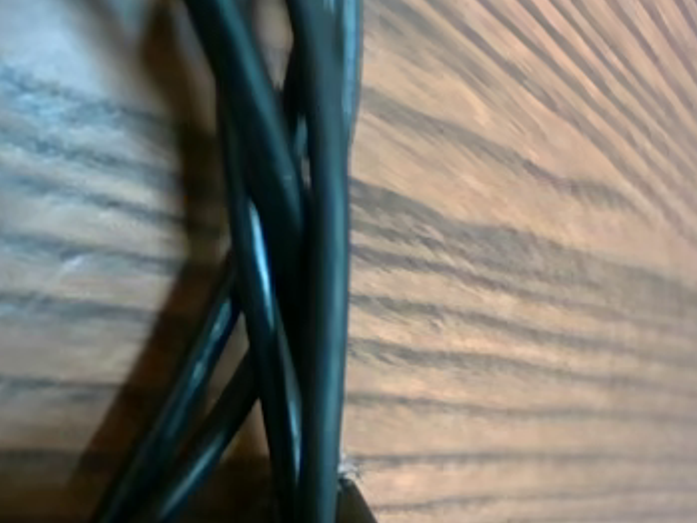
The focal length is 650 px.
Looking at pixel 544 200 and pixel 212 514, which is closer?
pixel 212 514

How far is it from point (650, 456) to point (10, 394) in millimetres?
170

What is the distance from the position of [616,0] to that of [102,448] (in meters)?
0.112

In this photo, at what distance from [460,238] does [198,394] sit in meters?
0.051

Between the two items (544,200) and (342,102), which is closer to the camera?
(342,102)

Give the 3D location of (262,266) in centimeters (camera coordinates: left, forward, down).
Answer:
(1.0, 7.4, 0.1)

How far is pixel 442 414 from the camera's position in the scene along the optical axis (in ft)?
0.383

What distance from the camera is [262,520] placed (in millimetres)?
76

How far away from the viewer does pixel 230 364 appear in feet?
0.271

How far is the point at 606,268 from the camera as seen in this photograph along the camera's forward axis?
5.51 inches

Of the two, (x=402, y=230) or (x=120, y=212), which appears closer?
(x=120, y=212)

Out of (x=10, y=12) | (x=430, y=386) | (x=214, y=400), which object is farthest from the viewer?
(x=430, y=386)

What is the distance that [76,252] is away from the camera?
0.225 ft

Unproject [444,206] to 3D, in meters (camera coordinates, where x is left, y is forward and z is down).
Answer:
(-0.015, 0.104, -0.009)

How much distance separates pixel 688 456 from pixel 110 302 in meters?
0.190

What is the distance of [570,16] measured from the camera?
11.2cm

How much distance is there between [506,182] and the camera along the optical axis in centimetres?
11.2

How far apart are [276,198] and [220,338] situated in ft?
0.064

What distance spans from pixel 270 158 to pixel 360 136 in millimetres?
23

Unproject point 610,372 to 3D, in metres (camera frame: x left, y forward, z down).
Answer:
(-0.061, 0.153, 0.026)

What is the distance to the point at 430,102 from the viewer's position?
0.316 feet

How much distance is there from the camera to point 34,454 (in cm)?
7.1

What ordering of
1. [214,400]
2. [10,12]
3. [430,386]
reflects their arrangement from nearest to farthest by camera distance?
[10,12], [214,400], [430,386]
